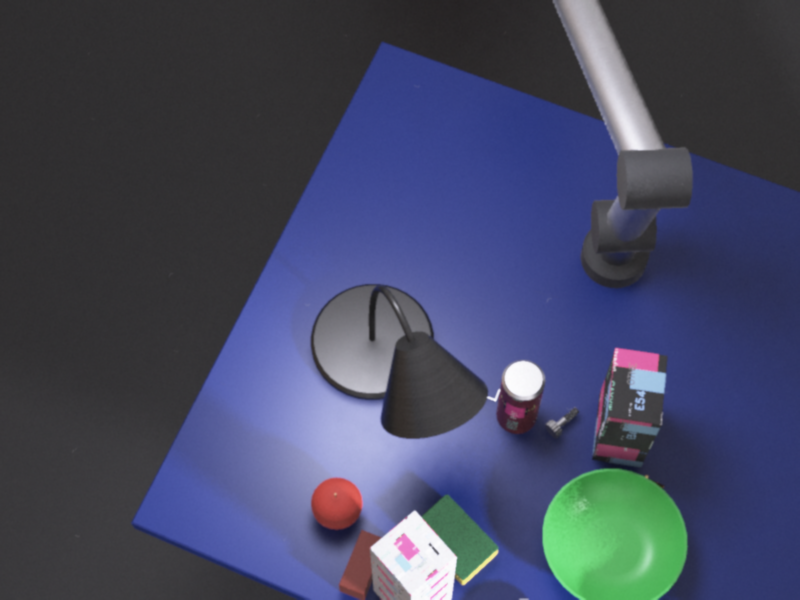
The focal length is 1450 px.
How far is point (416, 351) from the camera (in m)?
1.635
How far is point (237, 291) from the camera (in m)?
2.639
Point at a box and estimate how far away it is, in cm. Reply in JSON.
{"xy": [359, 567], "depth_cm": 176.8}
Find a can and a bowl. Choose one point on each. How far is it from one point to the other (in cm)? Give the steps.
Can: pixel (520, 396), depth ≈ 175.6 cm
Bowl: pixel (614, 537), depth ≈ 181.5 cm
Offset across the image ≈ 21.9 cm
Depth offset = 181.5 − 175.6 = 5.9 cm
Distance = √(offset across the image² + depth offset²) = √(21.9² + 5.9²) = 22.7 cm
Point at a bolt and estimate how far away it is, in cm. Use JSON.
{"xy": [557, 425], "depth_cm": 185.6}
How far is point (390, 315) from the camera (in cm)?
192.7
